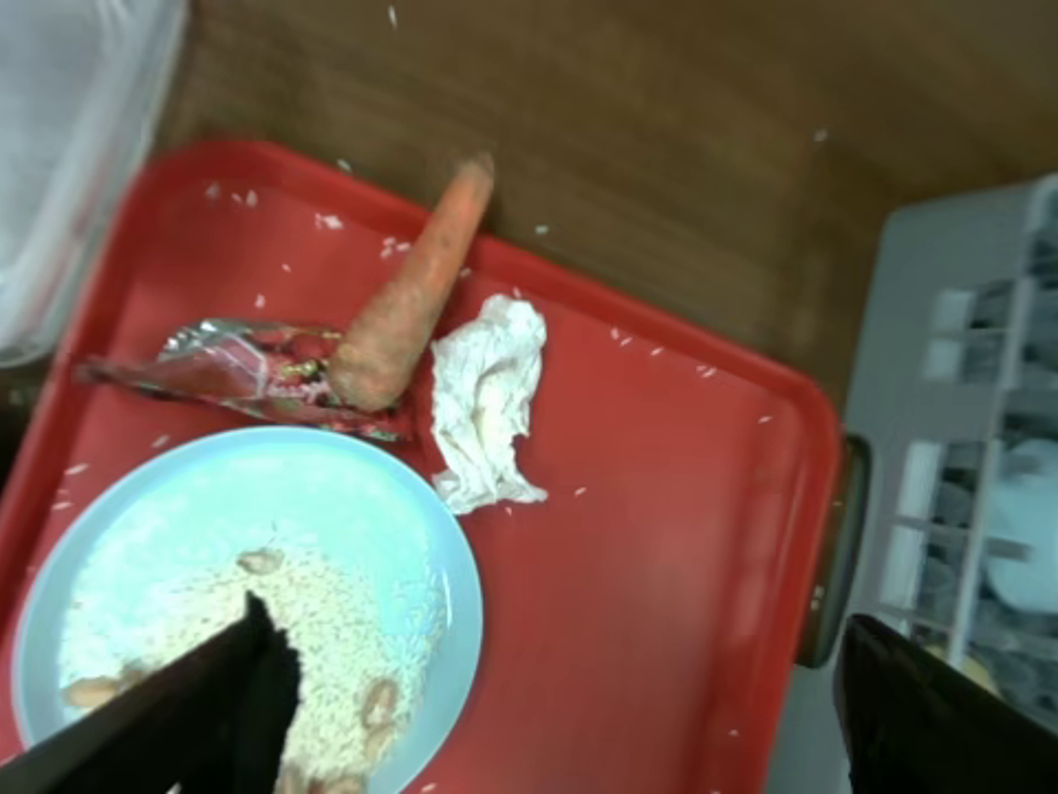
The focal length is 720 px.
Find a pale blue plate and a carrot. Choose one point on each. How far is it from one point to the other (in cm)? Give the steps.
Pale blue plate: at (263, 475), depth ~ 31.3 cm
Carrot: at (391, 331), depth ~ 30.9 cm
Offset across the image ~ 8.5 cm
Depth offset = 31.3 - 30.9 = 0.4 cm
Straight-line distance = sqrt(offset across the image**2 + depth offset**2) = sqrt(8.5**2 + 0.4**2) = 8.5 cm
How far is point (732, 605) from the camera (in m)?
0.429
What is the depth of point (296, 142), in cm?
32.9
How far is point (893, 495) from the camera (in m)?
0.421
